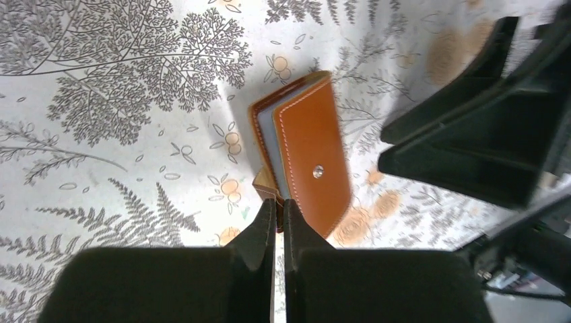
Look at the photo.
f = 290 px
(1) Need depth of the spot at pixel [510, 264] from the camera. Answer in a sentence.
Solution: The depth of the spot at pixel [510, 264] is 39.9 cm.
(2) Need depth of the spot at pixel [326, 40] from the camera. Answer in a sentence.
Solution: The depth of the spot at pixel [326, 40] is 20.4 cm.
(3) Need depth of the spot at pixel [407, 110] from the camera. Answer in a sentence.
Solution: The depth of the spot at pixel [407, 110] is 25.3 cm.
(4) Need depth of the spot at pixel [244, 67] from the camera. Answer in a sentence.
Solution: The depth of the spot at pixel [244, 67] is 19.0 cm.
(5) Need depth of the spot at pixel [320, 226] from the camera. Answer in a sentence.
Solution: The depth of the spot at pixel [320, 226] is 19.3 cm.
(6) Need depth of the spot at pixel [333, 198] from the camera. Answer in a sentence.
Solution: The depth of the spot at pixel [333, 198] is 20.1 cm.
